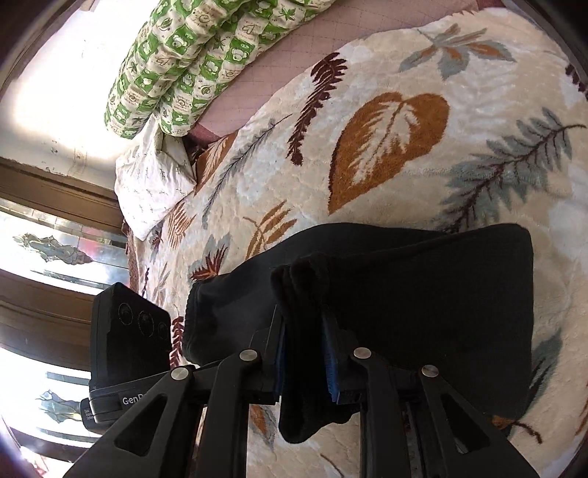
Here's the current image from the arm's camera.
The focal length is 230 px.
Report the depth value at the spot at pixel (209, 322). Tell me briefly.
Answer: Maybe 10.4 inches.
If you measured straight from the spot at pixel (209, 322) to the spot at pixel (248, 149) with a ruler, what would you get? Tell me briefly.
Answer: roughly 11.5 inches
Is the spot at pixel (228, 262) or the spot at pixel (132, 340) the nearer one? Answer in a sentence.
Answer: The spot at pixel (132, 340) is in front.
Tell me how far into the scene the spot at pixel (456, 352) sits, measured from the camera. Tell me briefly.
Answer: 4.2 inches.
